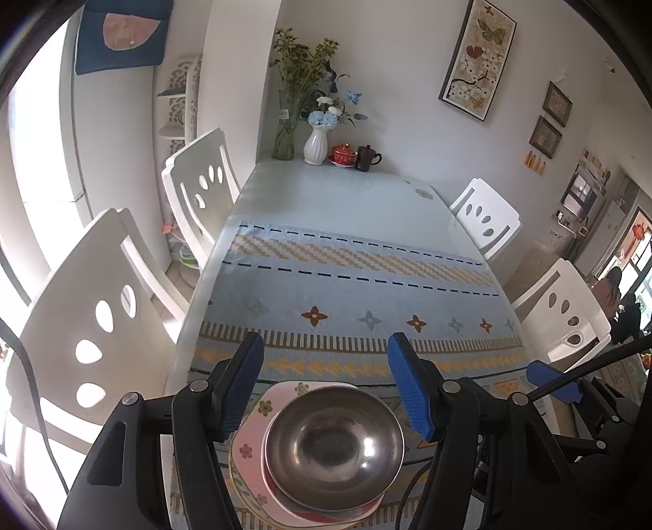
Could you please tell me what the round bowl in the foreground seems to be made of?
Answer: Shiny metal
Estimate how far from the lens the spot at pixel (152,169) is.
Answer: approximately 906 mm
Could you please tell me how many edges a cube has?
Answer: Twelve edges
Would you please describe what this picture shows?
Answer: Black robotic gripper arms with blue tips reach over a dining table with a patterned blue runner, a bowl on a pink flowered plate, vases of flowers at the far end and white chairs along both sides.
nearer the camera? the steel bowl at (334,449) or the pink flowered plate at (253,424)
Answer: the steel bowl
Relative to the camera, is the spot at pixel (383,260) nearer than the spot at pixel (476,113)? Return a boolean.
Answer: true
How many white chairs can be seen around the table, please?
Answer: Four chairs
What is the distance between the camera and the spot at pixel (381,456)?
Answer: approximately 178 mm
